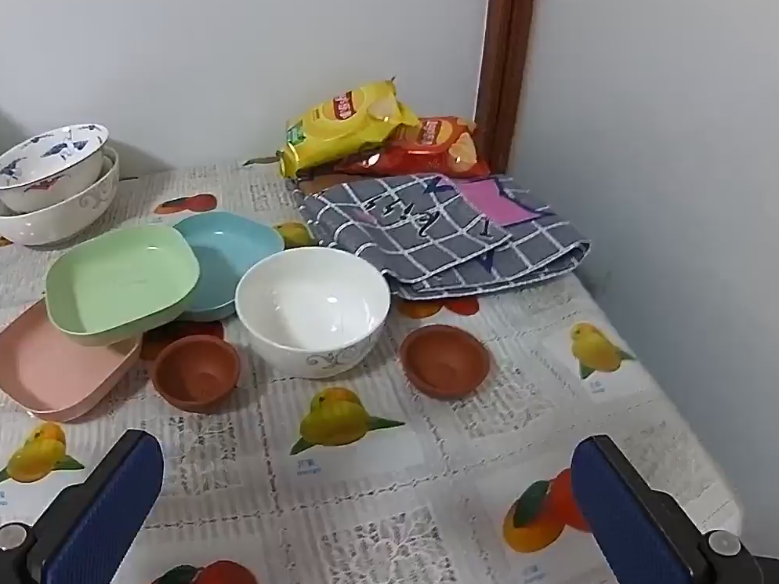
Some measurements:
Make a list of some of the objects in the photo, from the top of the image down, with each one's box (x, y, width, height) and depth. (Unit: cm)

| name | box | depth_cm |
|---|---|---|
| yellow chip bag | [280, 81, 139, 97] | 57.5 |
| red chip bag | [334, 116, 157, 62] | 59.5 |
| checkered folded cloth | [298, 174, 292, 125] | 50.2 |
| blue plate | [174, 211, 110, 110] | 50.1 |
| green square plate | [45, 224, 155, 122] | 41.2 |
| white bowl | [235, 247, 155, 132] | 42.2 |
| small brown clay bowl | [399, 324, 92, 75] | 39.6 |
| small brown clay bowl | [151, 335, 89, 77] | 37.3 |

